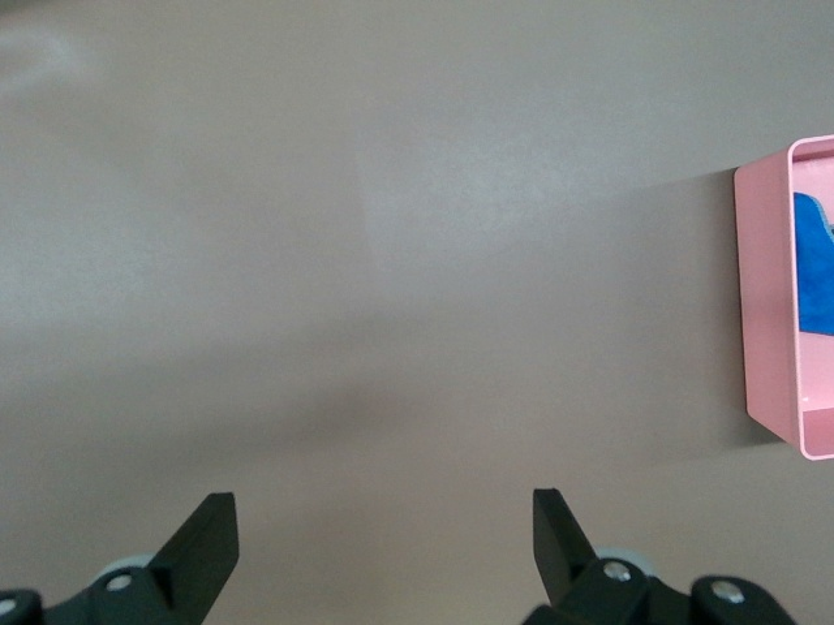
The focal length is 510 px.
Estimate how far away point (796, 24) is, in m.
0.552
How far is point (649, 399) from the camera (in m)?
0.607
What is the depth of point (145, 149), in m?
0.582
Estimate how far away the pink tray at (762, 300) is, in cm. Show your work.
Physical size ≈ 29.8 cm
Edges: (784, 150), (784, 438)
Size in pixels = 438 − 150 = 288 px
Depth = focal length × physical size ÷ size in pixels = 510 × 29.8 ÷ 288 = 52.8 cm
